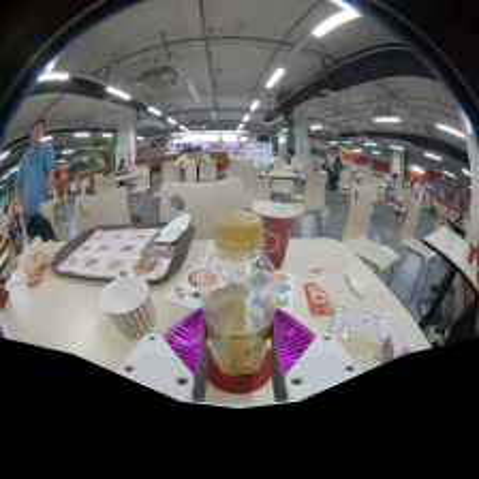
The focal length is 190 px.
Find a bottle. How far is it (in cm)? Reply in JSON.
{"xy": [238, 285], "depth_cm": 9.7}
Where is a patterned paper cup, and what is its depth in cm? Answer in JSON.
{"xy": [129, 302], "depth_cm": 20.4}
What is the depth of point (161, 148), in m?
6.649
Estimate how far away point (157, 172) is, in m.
6.126
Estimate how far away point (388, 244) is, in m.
2.085
